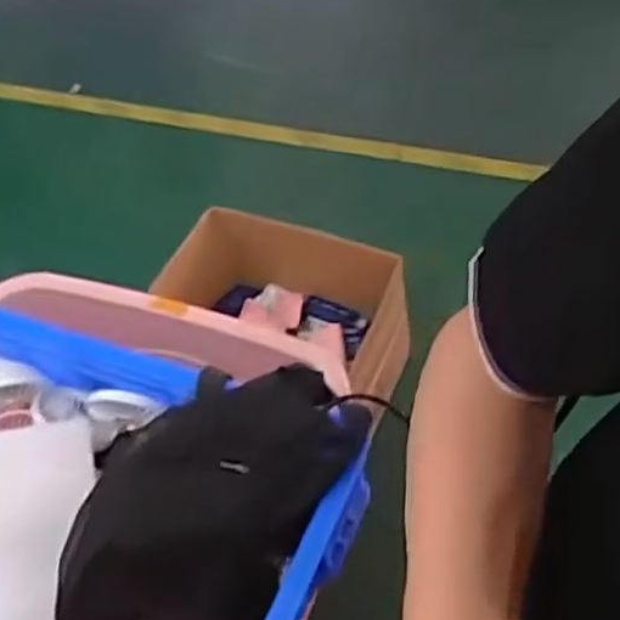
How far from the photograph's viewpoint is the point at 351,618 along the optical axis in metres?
0.996

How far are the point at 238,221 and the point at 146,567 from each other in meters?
0.621

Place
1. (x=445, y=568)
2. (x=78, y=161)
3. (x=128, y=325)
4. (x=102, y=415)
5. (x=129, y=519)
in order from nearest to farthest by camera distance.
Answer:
(x=445, y=568) < (x=129, y=519) < (x=102, y=415) < (x=128, y=325) < (x=78, y=161)

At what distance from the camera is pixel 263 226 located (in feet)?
3.858

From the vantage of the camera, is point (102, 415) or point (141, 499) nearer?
point (141, 499)

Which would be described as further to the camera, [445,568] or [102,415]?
[102,415]

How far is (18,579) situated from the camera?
2.242ft

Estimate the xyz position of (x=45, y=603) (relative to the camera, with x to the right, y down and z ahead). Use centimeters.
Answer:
(-21.7, 24.3, 68.1)

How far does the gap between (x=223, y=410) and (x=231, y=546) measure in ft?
0.371

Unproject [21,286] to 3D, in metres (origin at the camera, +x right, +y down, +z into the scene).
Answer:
(-0.344, -0.030, 0.973)

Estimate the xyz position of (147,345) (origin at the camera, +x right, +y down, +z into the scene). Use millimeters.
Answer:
(-192, 42, 956)

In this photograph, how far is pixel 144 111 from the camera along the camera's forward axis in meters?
1.665

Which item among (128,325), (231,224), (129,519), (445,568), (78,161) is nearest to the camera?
(445,568)

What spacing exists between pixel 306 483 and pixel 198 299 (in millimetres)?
664

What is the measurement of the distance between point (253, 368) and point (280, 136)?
2.630 ft

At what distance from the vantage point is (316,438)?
66.9cm

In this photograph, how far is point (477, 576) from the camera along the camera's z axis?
29.5cm

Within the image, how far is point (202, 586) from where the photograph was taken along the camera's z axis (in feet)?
2.200

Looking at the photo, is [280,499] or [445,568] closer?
[445,568]

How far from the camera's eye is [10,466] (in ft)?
2.350

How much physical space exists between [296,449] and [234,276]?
2.013ft

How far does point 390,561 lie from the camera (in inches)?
40.47

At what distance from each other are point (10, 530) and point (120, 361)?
174 millimetres
